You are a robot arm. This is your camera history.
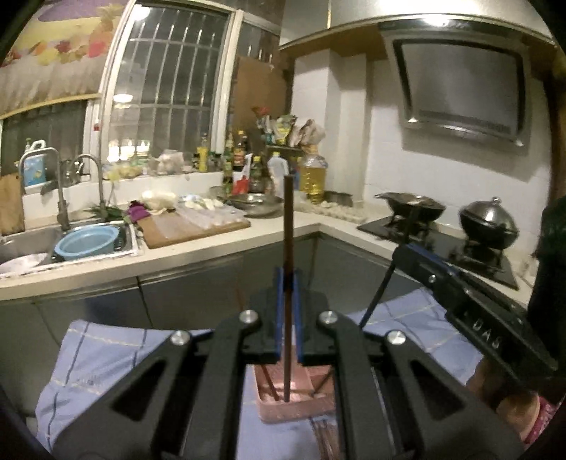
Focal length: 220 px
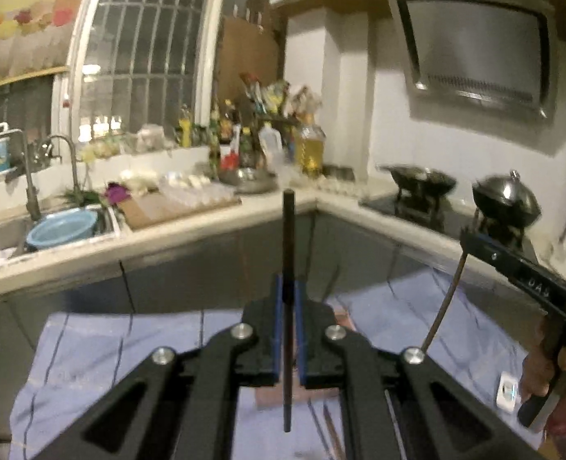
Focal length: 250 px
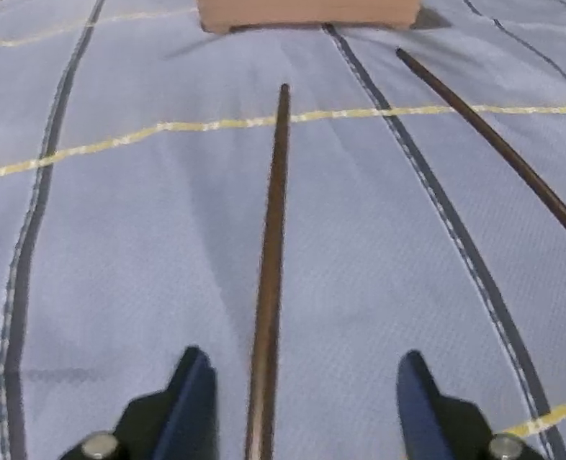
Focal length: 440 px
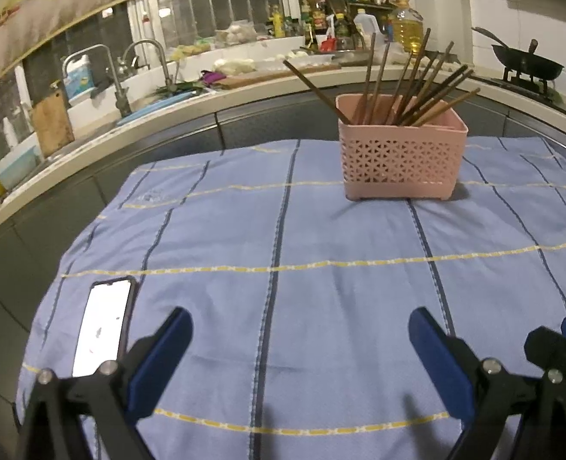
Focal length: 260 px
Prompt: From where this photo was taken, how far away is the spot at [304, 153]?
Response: About 0.466 m

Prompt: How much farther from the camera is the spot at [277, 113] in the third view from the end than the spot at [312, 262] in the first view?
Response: 0.154 m

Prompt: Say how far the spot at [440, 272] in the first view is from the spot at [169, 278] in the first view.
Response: About 0.633 m

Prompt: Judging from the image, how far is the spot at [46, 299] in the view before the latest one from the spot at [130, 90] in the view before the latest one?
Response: About 0.125 m

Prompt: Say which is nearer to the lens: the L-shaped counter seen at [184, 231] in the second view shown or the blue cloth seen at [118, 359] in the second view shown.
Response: The blue cloth

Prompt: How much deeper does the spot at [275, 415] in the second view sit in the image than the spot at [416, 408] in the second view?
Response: About 0.264 m

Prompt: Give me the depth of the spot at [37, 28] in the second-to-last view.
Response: About 0.279 m

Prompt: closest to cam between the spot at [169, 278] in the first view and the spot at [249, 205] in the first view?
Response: The spot at [169, 278] in the first view

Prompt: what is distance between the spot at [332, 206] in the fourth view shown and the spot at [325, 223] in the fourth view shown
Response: About 0.032 m

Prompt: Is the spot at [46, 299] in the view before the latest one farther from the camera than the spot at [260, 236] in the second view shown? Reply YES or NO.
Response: NO

